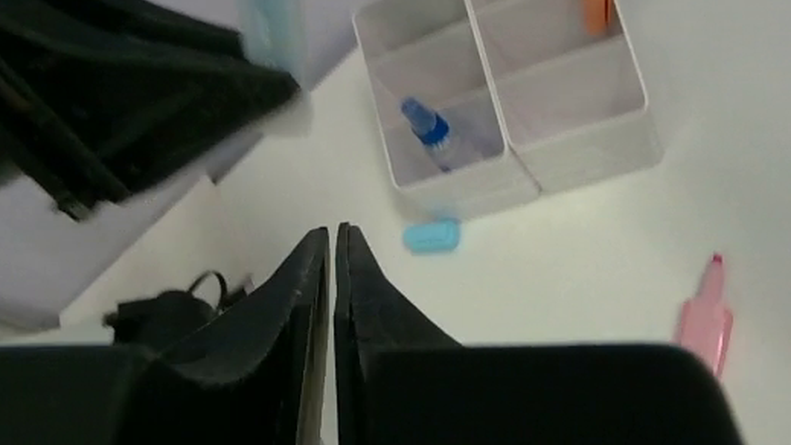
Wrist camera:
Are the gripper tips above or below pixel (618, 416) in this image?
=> above
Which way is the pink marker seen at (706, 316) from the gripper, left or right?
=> right
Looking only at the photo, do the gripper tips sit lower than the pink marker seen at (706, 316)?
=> nope
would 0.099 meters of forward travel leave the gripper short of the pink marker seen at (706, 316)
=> nope
